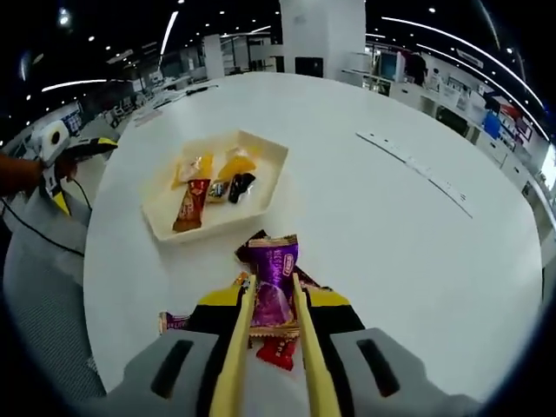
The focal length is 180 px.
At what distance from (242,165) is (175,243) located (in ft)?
0.44

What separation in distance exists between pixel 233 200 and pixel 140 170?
11.08 inches

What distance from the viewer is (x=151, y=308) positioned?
13.9cm

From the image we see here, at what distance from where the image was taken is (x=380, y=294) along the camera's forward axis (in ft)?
0.45

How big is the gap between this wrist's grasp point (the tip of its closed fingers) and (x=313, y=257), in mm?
52

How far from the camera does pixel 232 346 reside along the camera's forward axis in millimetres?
53

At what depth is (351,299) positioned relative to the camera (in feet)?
0.46

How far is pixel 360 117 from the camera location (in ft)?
1.37

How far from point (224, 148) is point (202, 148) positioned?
3.9 cm

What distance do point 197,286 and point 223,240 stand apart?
58 millimetres

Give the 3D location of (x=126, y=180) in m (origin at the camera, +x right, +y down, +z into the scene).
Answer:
(-0.331, -0.065, 0.305)

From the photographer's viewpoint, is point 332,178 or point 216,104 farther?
point 216,104

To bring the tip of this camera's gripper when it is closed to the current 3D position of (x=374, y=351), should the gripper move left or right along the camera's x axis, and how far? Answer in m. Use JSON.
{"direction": "right", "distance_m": 0.024}

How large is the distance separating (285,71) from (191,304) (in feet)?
12.01

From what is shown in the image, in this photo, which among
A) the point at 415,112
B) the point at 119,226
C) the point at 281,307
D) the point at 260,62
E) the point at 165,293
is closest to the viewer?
the point at 281,307

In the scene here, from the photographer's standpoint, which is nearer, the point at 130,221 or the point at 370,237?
the point at 370,237

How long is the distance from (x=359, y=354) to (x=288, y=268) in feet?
0.32

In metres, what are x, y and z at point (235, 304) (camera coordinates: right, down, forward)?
(-0.020, 0.047, 0.081)

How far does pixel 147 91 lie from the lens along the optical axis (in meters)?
4.04

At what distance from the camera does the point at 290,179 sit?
0.827 feet

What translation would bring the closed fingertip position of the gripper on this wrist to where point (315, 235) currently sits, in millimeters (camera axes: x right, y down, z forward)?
(31, -28, 61)

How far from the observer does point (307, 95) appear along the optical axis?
581mm

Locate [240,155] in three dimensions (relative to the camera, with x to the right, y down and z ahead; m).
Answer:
(-0.050, -0.077, 0.248)

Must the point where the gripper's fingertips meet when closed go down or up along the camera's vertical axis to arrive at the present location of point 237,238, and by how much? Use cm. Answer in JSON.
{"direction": "up", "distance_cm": 2.4}

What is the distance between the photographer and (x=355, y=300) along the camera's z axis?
0.14 meters

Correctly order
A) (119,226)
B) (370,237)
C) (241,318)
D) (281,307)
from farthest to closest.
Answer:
(119,226) > (370,237) > (281,307) > (241,318)

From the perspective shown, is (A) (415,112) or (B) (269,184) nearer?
(B) (269,184)
